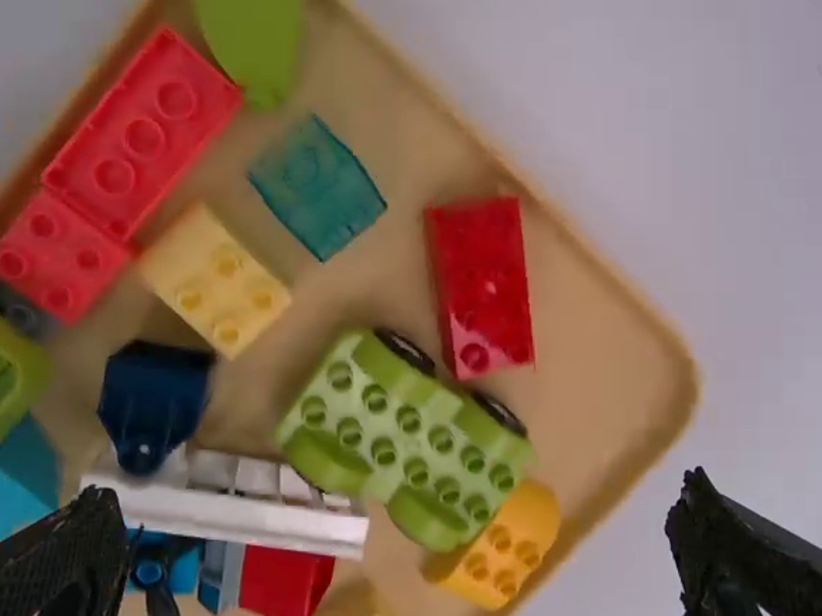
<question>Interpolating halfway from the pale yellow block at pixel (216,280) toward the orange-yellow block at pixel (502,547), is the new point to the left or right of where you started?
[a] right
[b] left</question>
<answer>a</answer>
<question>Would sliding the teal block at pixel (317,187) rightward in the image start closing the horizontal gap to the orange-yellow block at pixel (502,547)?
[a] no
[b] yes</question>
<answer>b</answer>
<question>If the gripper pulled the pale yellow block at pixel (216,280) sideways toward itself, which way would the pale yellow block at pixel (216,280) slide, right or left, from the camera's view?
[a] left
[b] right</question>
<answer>b</answer>
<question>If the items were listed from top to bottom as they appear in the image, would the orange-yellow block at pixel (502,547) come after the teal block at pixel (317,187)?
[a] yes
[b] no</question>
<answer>a</answer>
